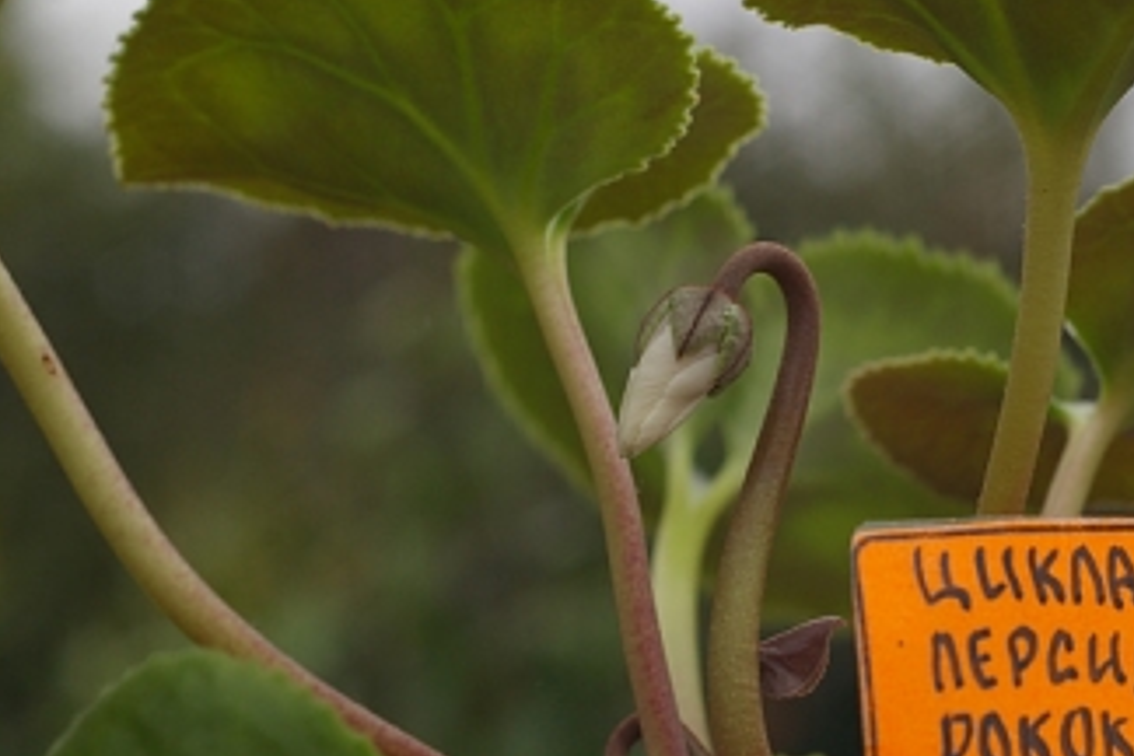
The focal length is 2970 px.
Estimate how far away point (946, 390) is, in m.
0.223
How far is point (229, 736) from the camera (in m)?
0.167
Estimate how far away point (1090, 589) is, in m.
0.181
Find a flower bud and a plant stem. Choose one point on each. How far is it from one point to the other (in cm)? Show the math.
Flower bud: pixel (680, 362), depth ≈ 18.9 cm
Plant stem: pixel (148, 537), depth ≈ 19.1 cm
Difference across the image ≈ 3.6 cm
Depth difference = 19.1 − 18.9 = 0.2 cm
Straight-line distance = √(difference across the image² + depth difference²) = √(3.6² + 0.2²) = 3.6 cm
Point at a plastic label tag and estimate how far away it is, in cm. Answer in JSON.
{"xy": [1100, 691], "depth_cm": 18.1}
